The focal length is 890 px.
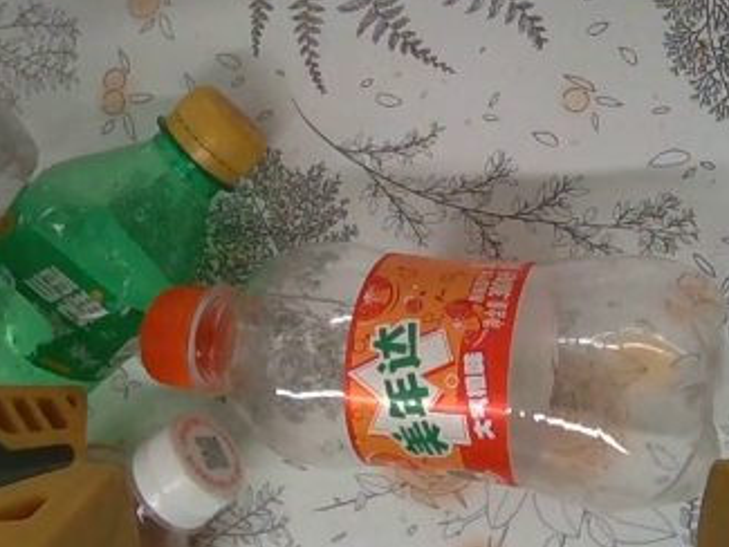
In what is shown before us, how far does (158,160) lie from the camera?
27.1 cm

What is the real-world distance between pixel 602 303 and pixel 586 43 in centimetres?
8.1

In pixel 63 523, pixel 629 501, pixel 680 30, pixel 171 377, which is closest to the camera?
pixel 63 523

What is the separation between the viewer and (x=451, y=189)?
0.269 meters

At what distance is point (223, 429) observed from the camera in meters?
0.286

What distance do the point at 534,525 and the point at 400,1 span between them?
16.5cm

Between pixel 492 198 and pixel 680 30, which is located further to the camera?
pixel 492 198

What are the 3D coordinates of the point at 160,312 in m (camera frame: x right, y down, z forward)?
(-0.059, 0.011, 0.261)

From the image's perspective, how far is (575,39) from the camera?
252 mm

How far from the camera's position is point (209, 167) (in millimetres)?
268

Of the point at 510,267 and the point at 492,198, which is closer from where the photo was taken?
the point at 510,267

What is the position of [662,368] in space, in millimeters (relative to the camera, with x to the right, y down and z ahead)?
(70, 22, 208)

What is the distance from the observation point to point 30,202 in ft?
0.866

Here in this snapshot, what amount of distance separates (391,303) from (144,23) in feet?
0.504

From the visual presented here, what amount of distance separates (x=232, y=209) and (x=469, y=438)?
12.6cm

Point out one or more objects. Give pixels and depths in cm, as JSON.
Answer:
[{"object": "orange-labelled bottle", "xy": [456, 377], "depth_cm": 21.0}, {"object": "white-capped bottle", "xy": [182, 469], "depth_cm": 26.2}]

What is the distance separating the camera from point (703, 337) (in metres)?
0.210

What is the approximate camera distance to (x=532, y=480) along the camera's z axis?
215mm
